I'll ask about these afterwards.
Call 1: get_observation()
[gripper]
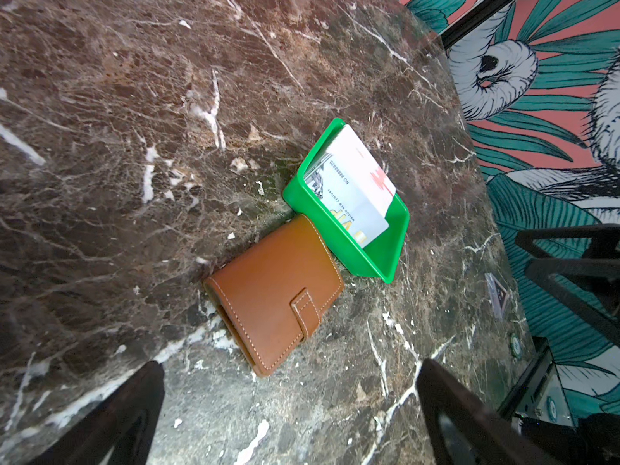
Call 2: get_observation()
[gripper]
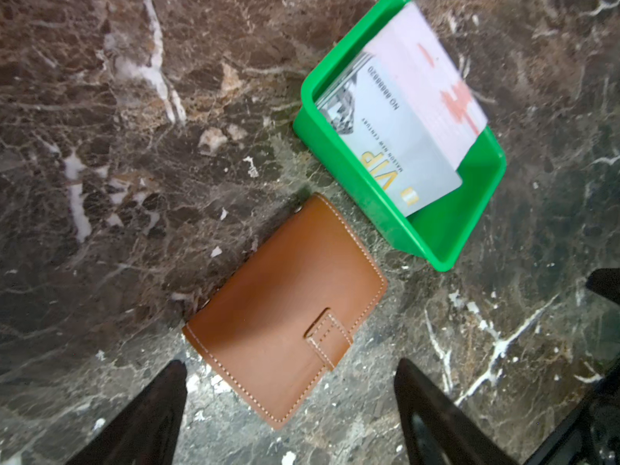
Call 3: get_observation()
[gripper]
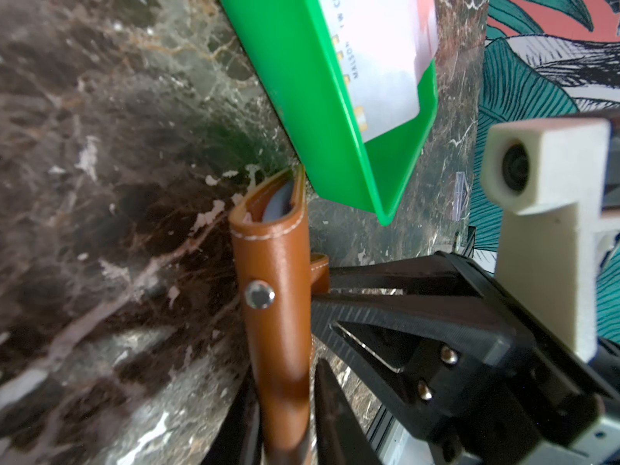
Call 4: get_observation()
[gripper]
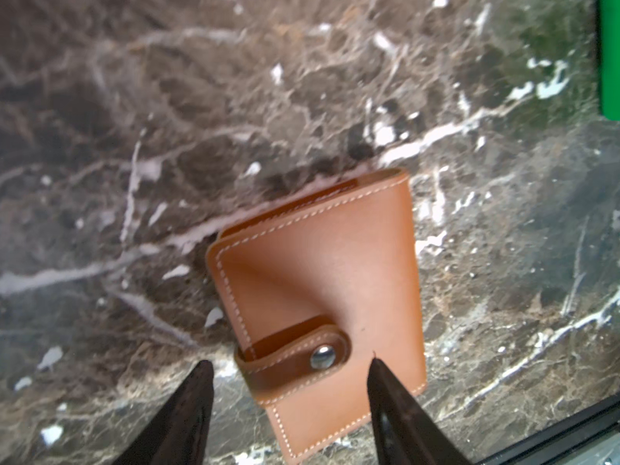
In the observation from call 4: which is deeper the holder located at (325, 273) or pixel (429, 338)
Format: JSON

{"answer": "pixel (429, 338)"}

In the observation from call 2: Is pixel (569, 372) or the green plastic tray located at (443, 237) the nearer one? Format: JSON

{"answer": "green plastic tray located at (443, 237)"}

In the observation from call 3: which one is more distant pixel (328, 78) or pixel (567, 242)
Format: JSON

{"answer": "pixel (567, 242)"}

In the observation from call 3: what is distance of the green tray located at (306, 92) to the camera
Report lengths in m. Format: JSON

{"answer_m": 0.091}

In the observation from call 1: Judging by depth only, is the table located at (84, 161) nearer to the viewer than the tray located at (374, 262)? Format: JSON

{"answer": true}

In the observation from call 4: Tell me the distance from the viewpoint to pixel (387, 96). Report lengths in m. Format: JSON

{"answer_m": 0.105}

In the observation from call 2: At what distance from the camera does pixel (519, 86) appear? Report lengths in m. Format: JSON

{"answer_m": 0.265}

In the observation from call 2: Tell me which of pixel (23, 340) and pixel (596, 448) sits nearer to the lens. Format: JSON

{"answer": "pixel (23, 340)"}

